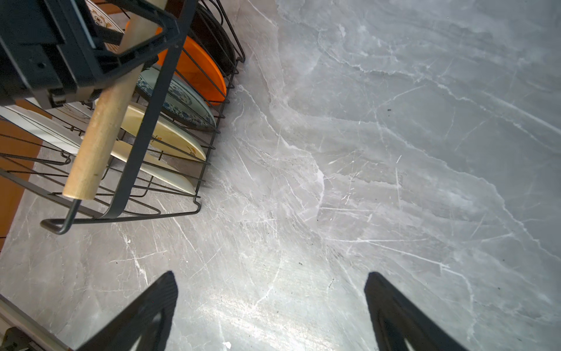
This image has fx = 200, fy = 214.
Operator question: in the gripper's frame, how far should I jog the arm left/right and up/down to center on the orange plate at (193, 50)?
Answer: Left 100 mm, then up 102 mm.
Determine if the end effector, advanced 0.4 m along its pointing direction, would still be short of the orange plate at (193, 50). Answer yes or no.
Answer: No.
